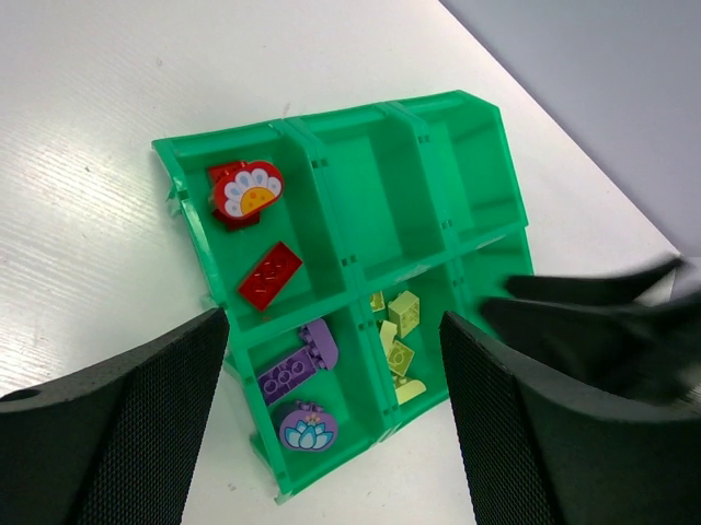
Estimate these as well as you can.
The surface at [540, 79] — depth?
Depth: 23.6 inches.
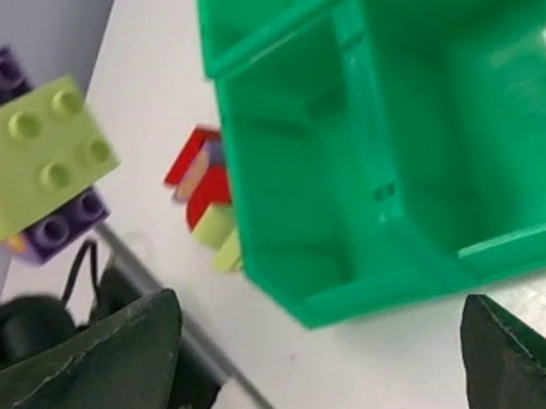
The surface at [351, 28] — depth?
Depth: 14.8 inches.
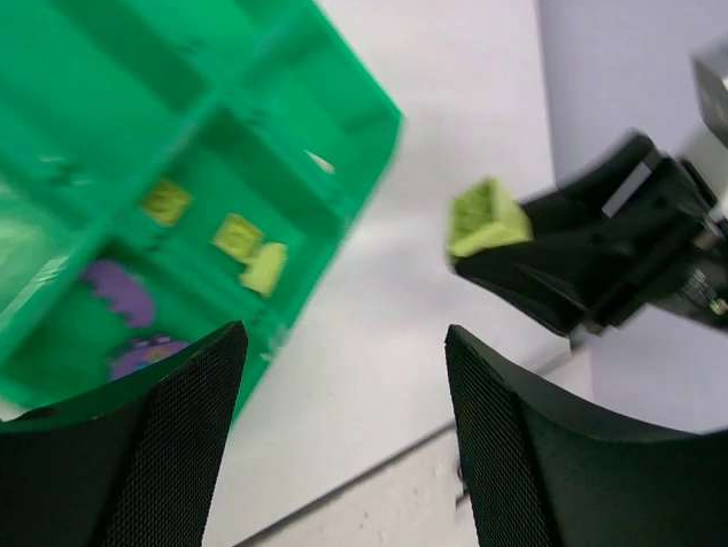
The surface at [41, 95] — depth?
Depth: 12.3 inches.
